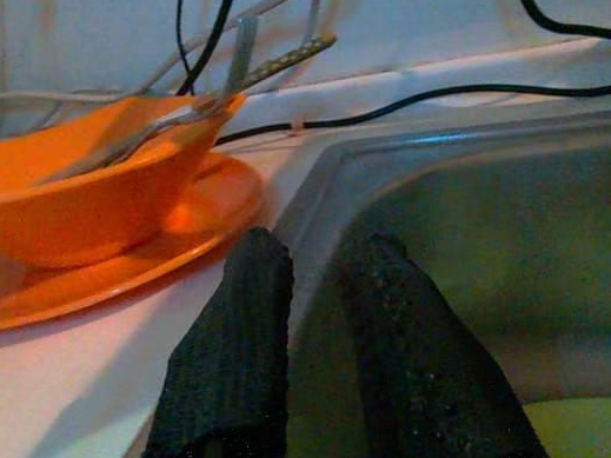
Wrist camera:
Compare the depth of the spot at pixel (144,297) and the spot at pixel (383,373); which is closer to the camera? spot at pixel (383,373)
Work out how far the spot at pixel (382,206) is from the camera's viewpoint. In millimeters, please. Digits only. 267
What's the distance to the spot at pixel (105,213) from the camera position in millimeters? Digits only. 206
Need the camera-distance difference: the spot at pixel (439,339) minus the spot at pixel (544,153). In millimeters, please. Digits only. -215
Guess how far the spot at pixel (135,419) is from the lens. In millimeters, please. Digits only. 147
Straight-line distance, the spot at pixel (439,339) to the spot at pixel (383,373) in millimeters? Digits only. 10
